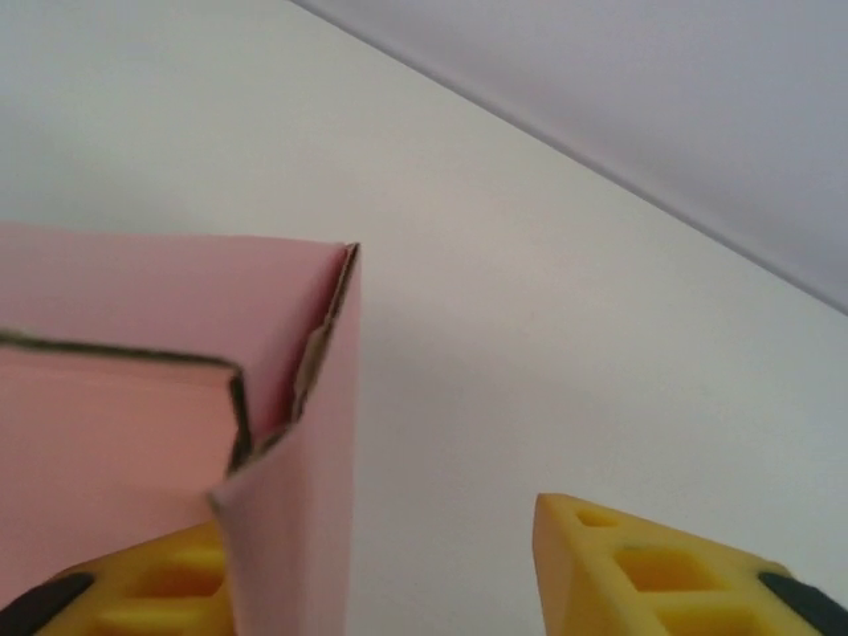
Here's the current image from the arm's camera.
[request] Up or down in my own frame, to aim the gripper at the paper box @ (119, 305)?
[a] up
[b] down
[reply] [b] down
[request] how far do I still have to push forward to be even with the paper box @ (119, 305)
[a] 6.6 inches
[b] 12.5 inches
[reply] [a] 6.6 inches
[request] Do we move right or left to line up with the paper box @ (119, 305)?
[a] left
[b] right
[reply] [a] left
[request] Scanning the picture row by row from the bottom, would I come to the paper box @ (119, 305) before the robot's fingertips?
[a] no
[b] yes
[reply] [a] no
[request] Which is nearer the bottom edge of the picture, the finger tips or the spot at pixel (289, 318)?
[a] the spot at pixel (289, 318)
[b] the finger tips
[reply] [b] the finger tips
